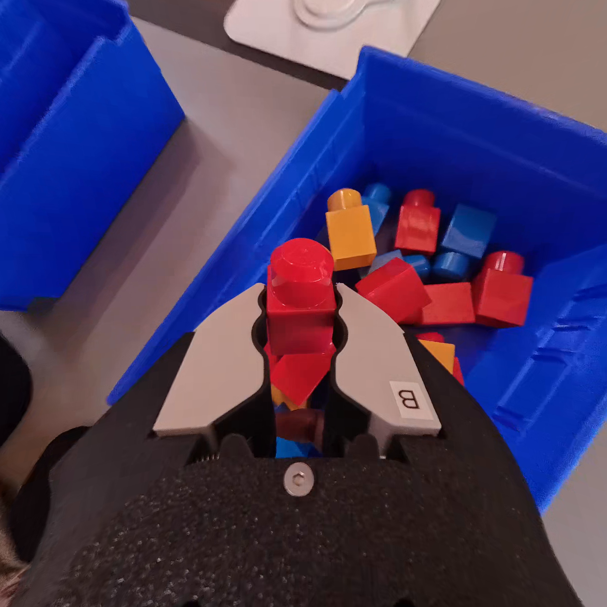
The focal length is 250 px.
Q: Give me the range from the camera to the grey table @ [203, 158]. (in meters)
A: Approx. 0.294 m.
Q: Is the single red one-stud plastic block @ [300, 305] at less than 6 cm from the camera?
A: No.
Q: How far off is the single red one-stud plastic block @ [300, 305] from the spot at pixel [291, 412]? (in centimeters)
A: Approx. 10.4 cm.
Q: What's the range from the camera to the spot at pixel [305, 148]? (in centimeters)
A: Approx. 16.8 cm.
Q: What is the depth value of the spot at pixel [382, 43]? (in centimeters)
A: Approx. 27.2 cm.
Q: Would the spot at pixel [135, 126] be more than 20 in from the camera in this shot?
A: No.
